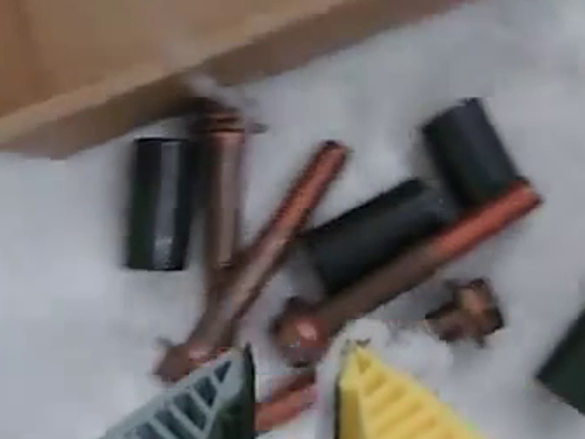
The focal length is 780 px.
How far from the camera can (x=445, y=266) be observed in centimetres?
20.2

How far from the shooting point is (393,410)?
0.375 feet

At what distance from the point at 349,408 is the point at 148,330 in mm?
116

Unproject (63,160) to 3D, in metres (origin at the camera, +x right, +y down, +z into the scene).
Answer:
(-0.067, -0.017, 0.232)

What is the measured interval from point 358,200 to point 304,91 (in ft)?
0.12

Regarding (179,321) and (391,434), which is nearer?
(391,434)

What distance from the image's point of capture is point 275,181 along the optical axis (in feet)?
0.74

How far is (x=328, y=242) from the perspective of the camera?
0.20 m

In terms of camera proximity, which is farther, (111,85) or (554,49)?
(554,49)

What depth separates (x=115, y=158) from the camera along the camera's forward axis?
230mm

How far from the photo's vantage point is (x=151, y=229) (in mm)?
209

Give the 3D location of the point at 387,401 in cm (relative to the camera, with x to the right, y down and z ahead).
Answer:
(1.4, 2.7, 11.7)

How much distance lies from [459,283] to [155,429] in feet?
0.41

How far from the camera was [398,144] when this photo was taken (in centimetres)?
22.3

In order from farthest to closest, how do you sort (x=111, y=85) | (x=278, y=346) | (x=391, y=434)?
(x=278, y=346)
(x=111, y=85)
(x=391, y=434)

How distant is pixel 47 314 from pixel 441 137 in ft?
0.40

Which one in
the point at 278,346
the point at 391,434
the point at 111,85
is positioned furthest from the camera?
the point at 278,346

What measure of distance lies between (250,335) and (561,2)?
129 mm

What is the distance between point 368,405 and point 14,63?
0.15m

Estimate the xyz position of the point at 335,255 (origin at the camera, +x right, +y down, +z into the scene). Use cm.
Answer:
(1.1, 1.0, 20.4)

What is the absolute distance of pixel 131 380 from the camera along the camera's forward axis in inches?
8.74

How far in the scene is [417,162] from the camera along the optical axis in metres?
0.22

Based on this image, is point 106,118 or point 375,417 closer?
point 375,417
